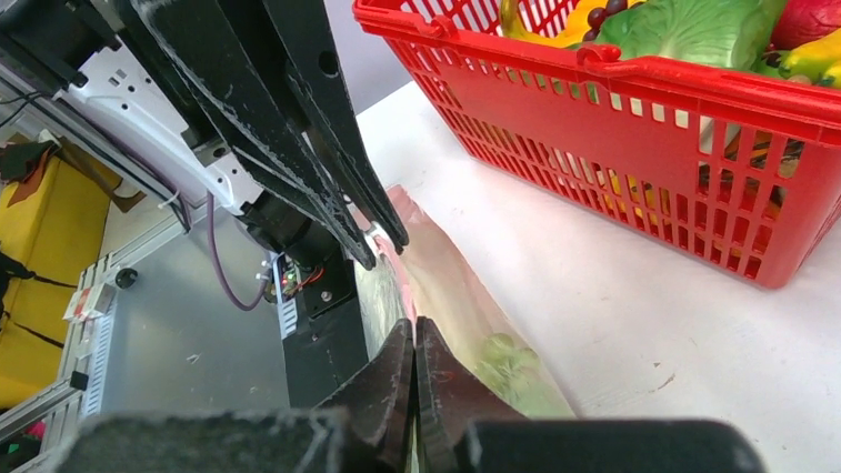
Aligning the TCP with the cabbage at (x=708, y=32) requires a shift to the right.
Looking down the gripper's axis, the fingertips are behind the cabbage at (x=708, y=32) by 0.277 metres.
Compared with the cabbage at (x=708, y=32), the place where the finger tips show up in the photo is lower.
